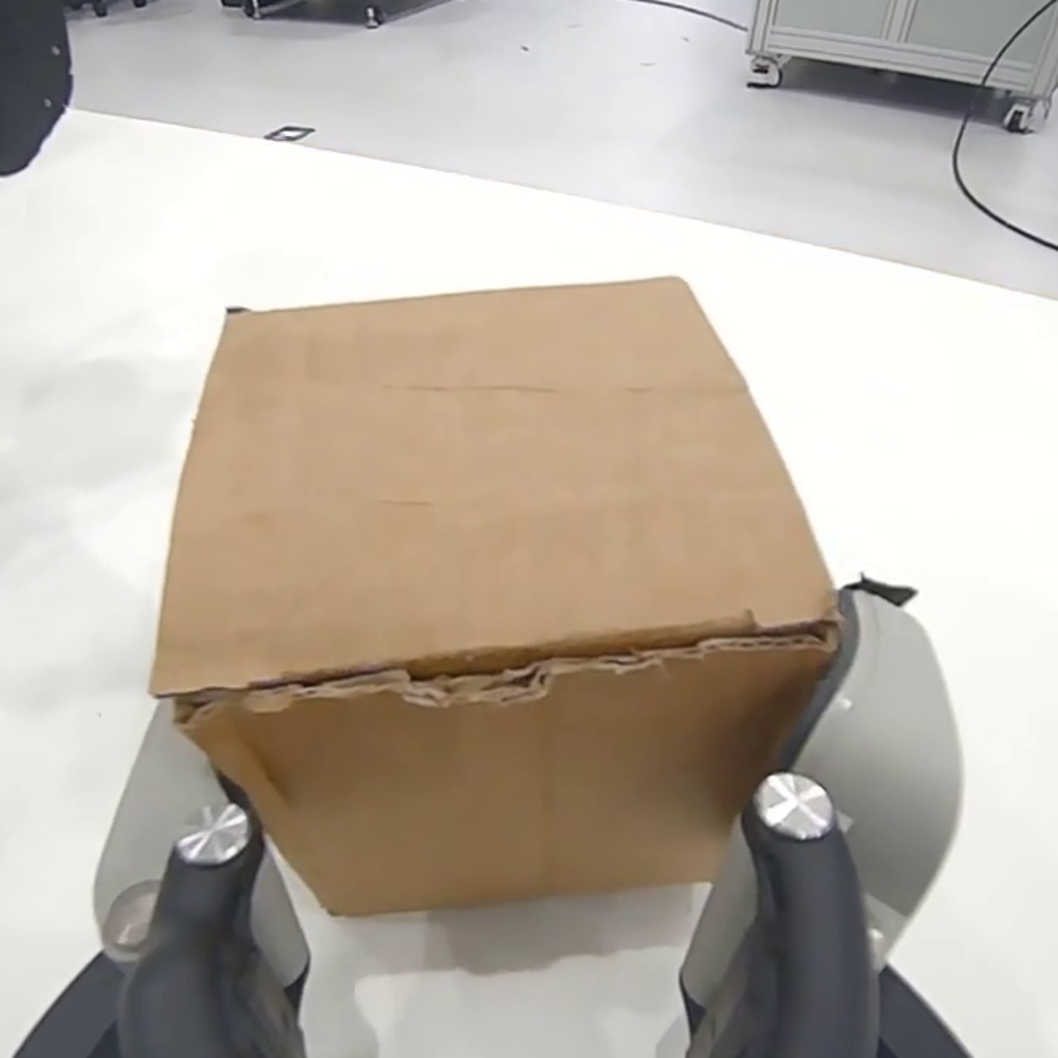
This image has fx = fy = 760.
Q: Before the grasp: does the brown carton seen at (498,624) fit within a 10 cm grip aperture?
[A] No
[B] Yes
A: B
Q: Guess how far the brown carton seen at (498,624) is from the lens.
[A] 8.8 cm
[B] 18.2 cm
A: A
